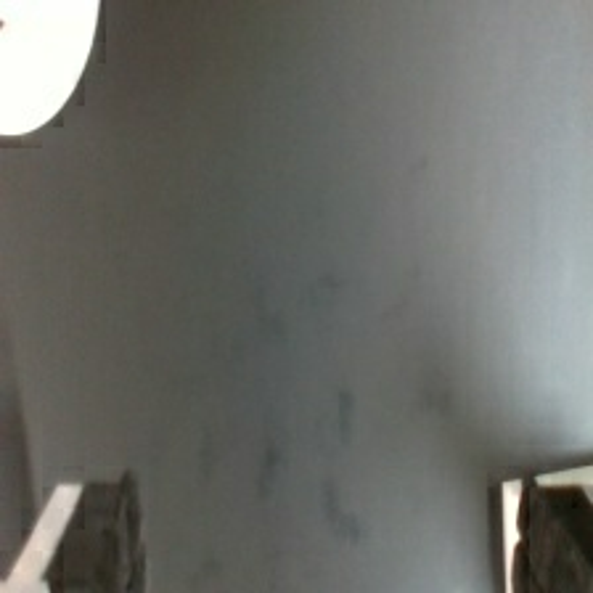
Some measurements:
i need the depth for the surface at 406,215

around 19.1 cm

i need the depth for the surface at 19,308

around 19.7 cm

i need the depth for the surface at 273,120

around 18.8 cm

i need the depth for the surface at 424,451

around 20.0 cm

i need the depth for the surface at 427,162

around 18.9 cm

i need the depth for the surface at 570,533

around 7.1 cm

